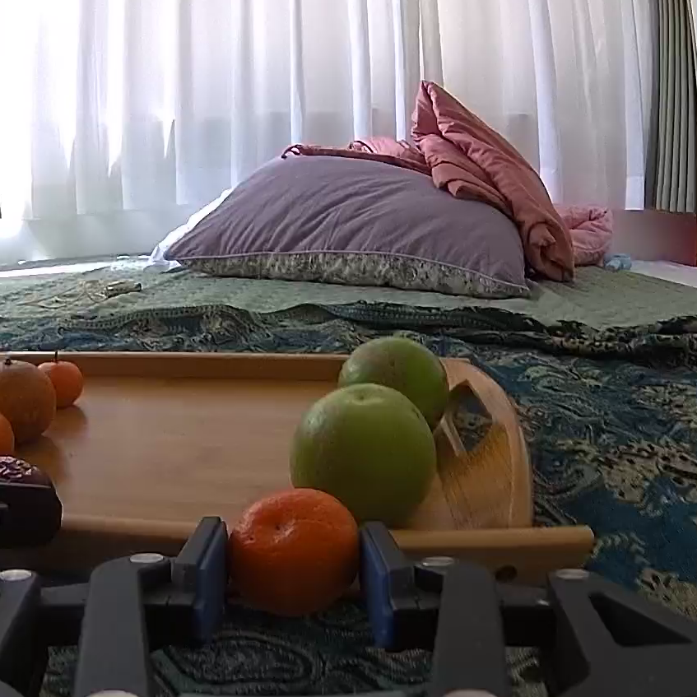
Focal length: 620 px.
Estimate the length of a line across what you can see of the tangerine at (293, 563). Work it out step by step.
True size ≈ 3.0 cm
Endpoints: (293, 489), (293, 615)
Size in the image = 615 − 489 = 126 px
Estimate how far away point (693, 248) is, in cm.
157.6
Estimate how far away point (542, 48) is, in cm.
151.4
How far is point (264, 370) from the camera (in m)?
0.435
